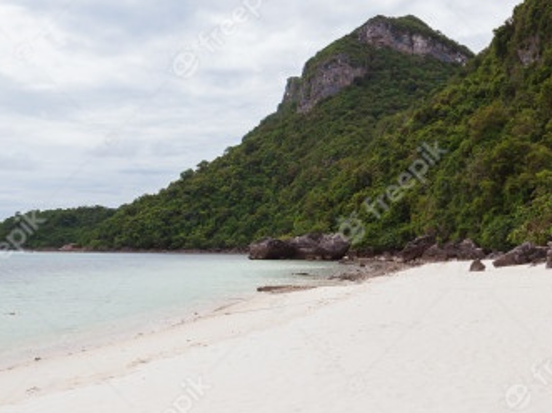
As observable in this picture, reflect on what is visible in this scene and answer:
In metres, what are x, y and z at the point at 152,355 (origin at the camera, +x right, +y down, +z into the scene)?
(-3.02, 3.70, 13.54)

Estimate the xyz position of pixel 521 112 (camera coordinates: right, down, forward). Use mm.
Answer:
(29074, -11005, 65348)

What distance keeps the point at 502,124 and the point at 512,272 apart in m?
45.2

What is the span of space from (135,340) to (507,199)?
48.0 m

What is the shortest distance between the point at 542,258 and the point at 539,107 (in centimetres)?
3353

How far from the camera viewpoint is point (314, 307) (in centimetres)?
2059

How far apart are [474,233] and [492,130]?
16.6 meters

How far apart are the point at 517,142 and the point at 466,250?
44.6 feet

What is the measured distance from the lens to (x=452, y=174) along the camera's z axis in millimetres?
68945

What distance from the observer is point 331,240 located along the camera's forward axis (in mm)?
79241

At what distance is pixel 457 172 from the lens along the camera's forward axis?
67.9 metres

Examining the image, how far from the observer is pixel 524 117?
62.9 metres

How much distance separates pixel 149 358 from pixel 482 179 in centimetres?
5366

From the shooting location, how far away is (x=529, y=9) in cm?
7367

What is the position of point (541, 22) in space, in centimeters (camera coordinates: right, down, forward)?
(3391, -2333, 7111)

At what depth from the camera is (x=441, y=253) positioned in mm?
56140

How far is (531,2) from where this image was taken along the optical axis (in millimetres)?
74477

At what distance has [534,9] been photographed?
72513 millimetres
